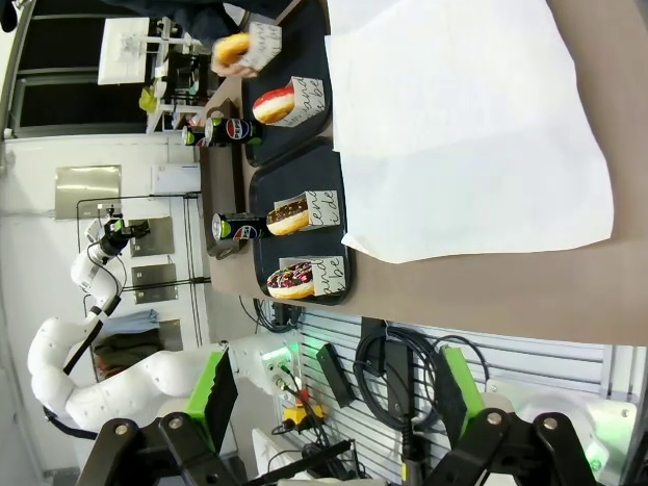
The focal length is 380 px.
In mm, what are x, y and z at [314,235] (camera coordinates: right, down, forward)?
(-14, -11, 586)

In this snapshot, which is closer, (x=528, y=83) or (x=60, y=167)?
(x=528, y=83)

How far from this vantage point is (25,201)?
263.6cm

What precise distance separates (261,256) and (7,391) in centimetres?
337.1

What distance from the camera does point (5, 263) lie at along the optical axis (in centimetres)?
252.5

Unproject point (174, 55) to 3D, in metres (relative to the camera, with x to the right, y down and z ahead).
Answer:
(-1.032, -1.309, 2.281)

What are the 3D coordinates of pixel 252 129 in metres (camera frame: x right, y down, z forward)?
(-0.138, -0.220, 0.706)

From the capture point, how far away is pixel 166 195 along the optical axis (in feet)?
10.476

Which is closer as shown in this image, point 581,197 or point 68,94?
point 581,197

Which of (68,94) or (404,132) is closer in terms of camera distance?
(404,132)

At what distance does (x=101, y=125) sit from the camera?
3028 mm

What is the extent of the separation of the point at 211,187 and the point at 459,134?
2.304ft

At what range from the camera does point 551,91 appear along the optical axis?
274 millimetres

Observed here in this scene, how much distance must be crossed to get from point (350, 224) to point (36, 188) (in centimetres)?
342.8

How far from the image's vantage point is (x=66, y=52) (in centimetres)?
282.5

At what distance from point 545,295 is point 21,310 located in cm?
372.2

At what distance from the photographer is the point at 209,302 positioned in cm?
334.9

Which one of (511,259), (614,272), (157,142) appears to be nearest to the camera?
(614,272)

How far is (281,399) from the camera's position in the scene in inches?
34.46

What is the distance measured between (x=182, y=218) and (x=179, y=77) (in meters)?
1.363

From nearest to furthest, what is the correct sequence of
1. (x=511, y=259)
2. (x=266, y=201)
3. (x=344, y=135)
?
(x=511, y=259), (x=344, y=135), (x=266, y=201)

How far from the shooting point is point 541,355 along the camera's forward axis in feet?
1.231

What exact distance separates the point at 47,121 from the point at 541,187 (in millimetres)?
3895
